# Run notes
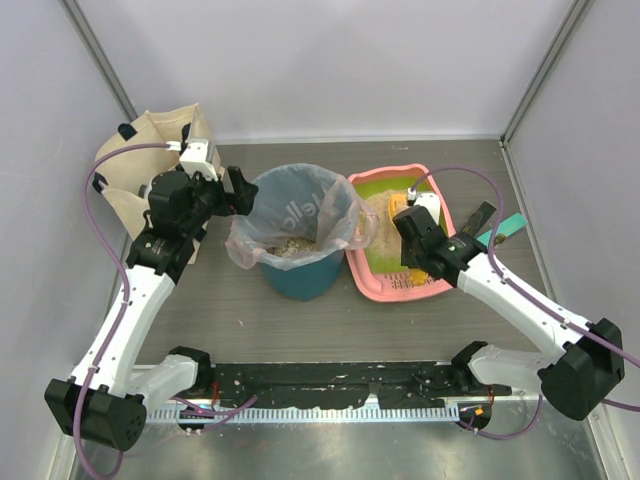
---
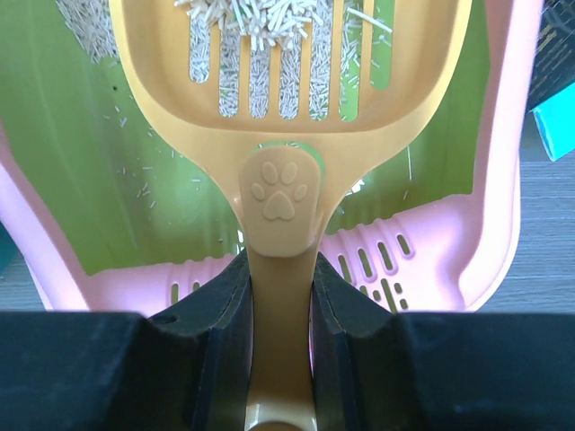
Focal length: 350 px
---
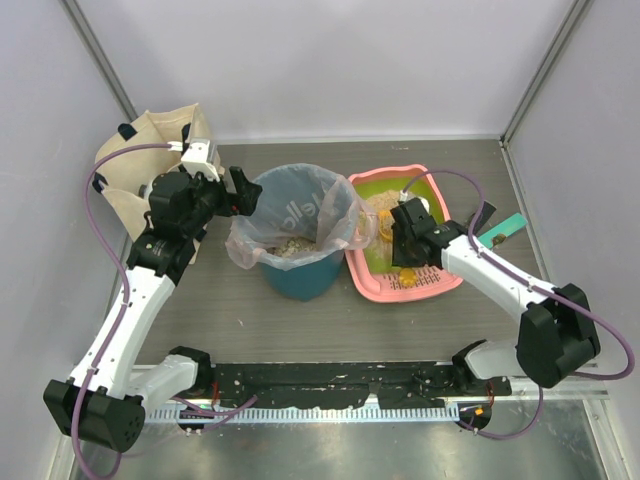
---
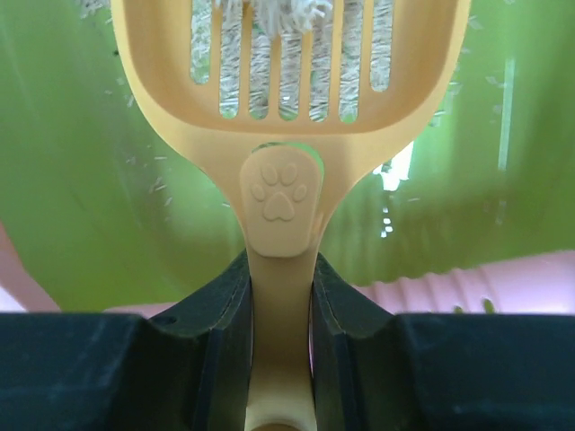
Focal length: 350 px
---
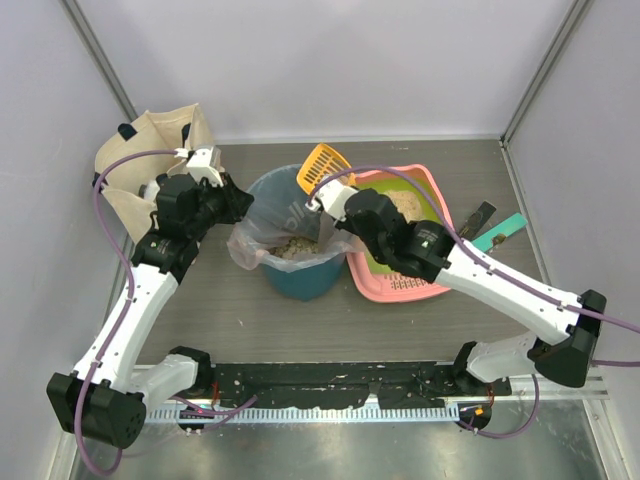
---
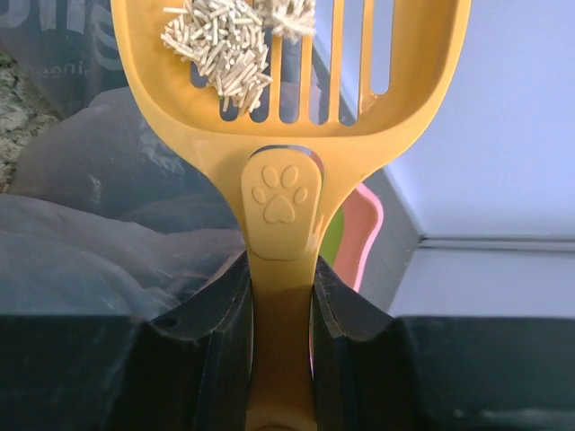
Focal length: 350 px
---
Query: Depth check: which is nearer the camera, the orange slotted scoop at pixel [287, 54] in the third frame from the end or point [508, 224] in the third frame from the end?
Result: orange slotted scoop at pixel [287, 54] in the third frame from the end
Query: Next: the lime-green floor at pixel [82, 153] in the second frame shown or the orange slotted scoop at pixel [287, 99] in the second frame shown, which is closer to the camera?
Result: orange slotted scoop
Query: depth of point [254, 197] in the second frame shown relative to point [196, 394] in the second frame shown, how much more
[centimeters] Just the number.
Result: 4.1
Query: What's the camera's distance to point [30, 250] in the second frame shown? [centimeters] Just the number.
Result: 16.3
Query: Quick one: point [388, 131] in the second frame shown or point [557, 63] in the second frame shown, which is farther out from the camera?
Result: point [557, 63] in the second frame shown
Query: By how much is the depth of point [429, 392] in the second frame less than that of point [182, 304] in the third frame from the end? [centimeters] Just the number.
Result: 5.7
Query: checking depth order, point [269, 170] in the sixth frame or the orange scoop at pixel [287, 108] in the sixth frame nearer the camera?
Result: point [269, 170] in the sixth frame
